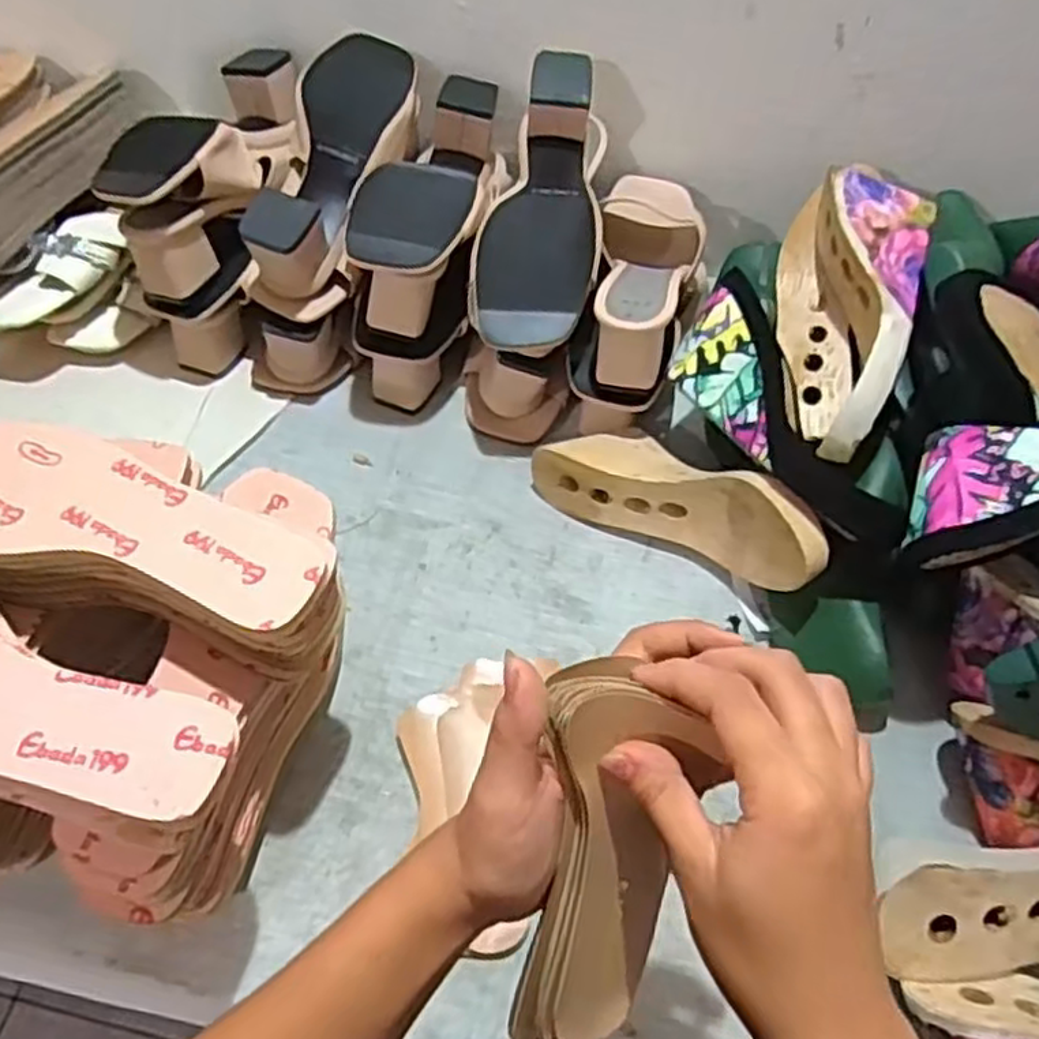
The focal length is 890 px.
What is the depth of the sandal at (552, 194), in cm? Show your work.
Edge pixels: (589, 58), (496, 350)
Physical size ≈ 23.6 cm
Apparent size = √((589 - 496)² + (350 - 58)²) = 306 px
Distance from the camera = focal length × physical size / apparent size = 890 × 23.6 / 306 = 68.6 cm
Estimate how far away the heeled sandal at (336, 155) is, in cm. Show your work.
Edge pixels: (384, 38), (272, 311)
Physical size ≈ 23.7 cm
Apparent size = √((384 - 272)² + (311 - 38)²) = 295 px
Distance from the camera = focal length × physical size / apparent size = 890 × 23.7 / 295 = 71.5 cm
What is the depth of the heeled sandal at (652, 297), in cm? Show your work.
Edge pixels: (655, 177), (639, 394)
Physical size ≈ 17.4 cm
Apparent size = √((655 - 639)² + (394 - 177)²) = 218 px
Distance from the camera = focal length × physical size / apparent size = 890 × 17.4 / 218 = 71.0 cm
